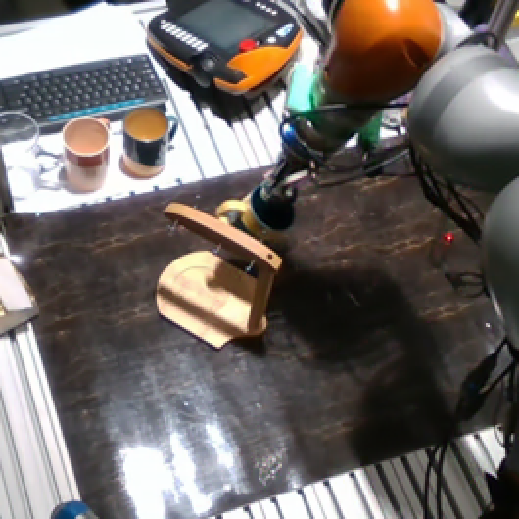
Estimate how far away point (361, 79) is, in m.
1.09
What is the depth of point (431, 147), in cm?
95.0
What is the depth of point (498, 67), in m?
0.92
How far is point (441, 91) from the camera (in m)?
0.93
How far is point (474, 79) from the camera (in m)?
0.91
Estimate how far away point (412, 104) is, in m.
0.97
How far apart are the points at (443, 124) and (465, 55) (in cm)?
8.3
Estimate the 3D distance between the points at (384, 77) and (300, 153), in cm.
21.9
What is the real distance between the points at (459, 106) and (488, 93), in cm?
3.1
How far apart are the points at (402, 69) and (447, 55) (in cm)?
11.3
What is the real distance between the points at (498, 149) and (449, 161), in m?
0.05
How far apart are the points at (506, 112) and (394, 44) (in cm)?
20.0
